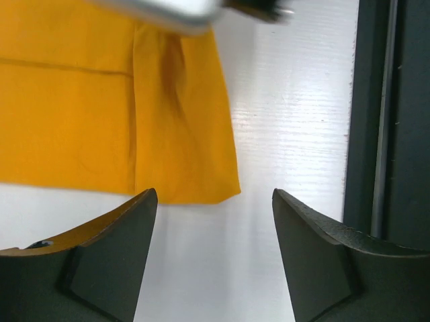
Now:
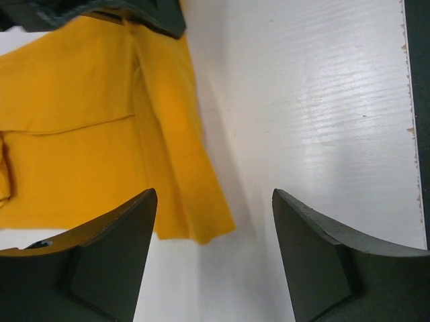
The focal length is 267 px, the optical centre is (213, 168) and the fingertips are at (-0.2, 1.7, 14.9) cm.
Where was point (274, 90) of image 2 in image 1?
[266, 85]
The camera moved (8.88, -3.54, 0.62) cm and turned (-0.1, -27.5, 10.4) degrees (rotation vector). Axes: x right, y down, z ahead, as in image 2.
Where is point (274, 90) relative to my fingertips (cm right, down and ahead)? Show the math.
In image 1: (266, 85)
Lens distortion: small
Without the rotation = (266, 85) rotated by (0.1, 27.5, -10.4) degrees = (404, 41)
Shift in x = 404 - 274 = 130 px
Pixels from centre = 404 - 213 = 191 px
Depth = (focal length * move right - pixels from centre * move ahead) / shift = (267 * 8.88 - 191 * 0.62) / 130 = (2370.96 - 118.42) / 130 = 2252.54 / 130 = 17.3 cm
Right of the camera = (x - centre x) * depth / focal length = (274 - 213) * 17.3 / 267 = 4.0 cm
Down from the camera = (y - centre y) * depth / focal length = (90 - 168) * 17.3 / 267 = -5.1 cm
From the fingertips = (right, down, depth) - fingertips = (4.0, -5.1, 17.3) - (-0.2, 1.7, 14.9) = (4.2, -6.8, 2.4) cm
Between the fingers? no
